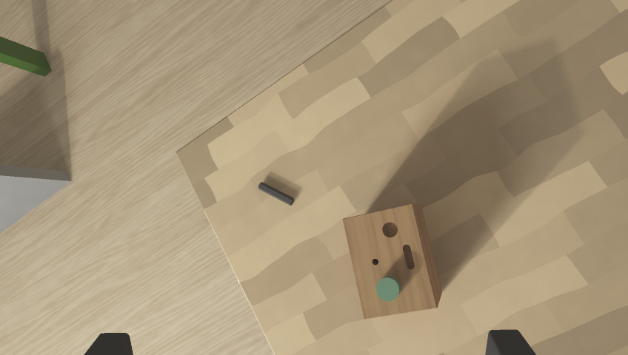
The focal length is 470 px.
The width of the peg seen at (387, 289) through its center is 0.02 m.
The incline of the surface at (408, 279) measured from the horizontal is 0°.
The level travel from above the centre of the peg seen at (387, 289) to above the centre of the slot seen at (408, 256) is 0.03 m.
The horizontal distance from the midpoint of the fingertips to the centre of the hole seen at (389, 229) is 0.03 m.
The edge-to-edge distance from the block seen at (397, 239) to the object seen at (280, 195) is 0.07 m.
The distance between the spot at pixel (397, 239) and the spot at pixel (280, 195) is 0.15 m.
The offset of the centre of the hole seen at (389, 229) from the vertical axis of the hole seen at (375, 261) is 0.03 m.
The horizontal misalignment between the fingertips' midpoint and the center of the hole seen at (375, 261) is 0.03 m.
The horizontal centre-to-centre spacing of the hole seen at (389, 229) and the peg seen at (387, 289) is 0.04 m.
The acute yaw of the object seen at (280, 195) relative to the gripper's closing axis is 27°.
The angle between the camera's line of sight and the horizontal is 71°.
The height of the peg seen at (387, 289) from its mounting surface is 0.01 m.
